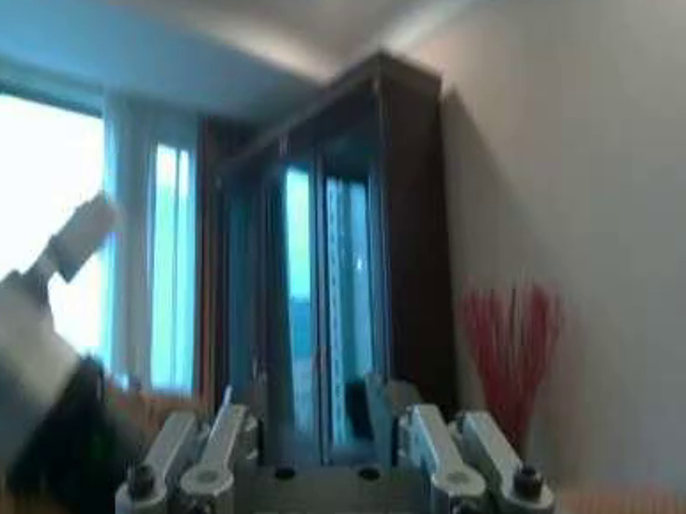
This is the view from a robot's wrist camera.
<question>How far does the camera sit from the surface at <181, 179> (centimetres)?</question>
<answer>~395.2 centimetres.</answer>
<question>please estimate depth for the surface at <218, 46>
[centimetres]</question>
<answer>~293.4 centimetres.</answer>
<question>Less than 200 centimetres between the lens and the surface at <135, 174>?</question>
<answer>No.</answer>
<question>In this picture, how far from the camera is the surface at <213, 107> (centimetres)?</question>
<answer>~363.2 centimetres.</answer>
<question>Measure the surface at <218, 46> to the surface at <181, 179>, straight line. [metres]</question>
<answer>~1.204 metres.</answer>
